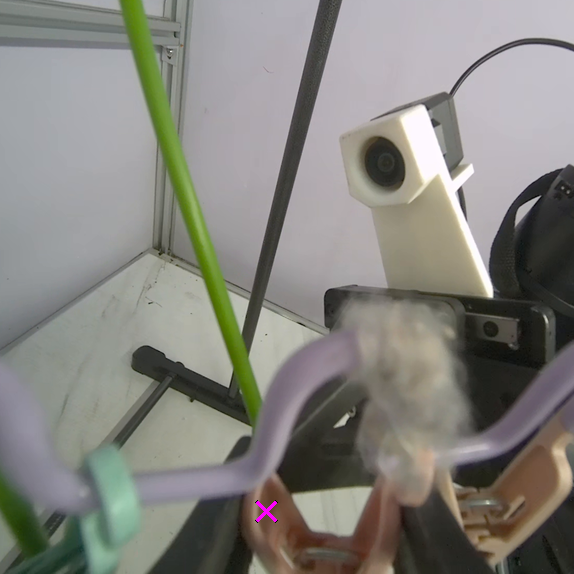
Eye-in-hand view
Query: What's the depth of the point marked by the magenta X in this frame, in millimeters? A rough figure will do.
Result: 77 mm
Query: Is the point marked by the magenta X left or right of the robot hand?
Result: left
